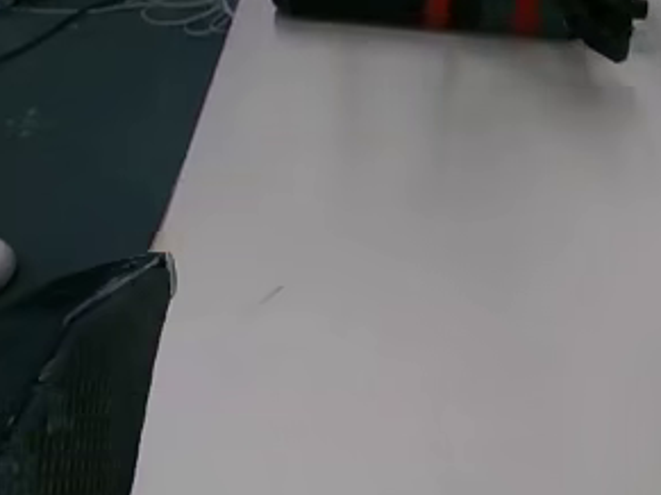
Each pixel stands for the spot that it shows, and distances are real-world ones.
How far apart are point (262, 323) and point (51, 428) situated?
218 mm

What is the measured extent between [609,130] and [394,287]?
0.122m

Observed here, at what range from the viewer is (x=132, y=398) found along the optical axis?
0.091m

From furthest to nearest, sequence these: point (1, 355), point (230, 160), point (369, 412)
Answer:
point (230, 160) → point (369, 412) → point (1, 355)

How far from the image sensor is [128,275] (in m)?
0.092

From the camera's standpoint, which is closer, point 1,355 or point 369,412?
point 1,355

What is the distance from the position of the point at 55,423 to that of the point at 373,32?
351 mm

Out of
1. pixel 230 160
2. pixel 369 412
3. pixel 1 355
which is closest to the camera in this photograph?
pixel 1 355

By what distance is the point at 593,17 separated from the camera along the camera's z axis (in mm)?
358

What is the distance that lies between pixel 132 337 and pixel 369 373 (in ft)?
0.619

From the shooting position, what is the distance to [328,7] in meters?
0.402

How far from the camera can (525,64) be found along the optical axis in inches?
15.08

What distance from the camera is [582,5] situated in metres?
0.356

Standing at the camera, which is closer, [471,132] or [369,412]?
[369,412]

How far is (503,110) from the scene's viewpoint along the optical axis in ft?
1.190

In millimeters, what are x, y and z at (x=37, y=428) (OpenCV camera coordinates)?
(-22, 13, 69)

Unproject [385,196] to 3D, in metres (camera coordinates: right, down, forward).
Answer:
(0.020, -0.019, 0.330)

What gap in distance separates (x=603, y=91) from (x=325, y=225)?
14.0 centimetres

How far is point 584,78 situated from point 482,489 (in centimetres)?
20.1

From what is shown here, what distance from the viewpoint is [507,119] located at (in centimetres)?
35.8

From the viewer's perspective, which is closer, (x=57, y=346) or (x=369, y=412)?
(x=57, y=346)

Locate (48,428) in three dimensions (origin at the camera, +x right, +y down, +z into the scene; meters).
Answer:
(-0.022, 0.014, 0.071)

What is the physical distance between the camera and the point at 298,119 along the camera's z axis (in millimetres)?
361
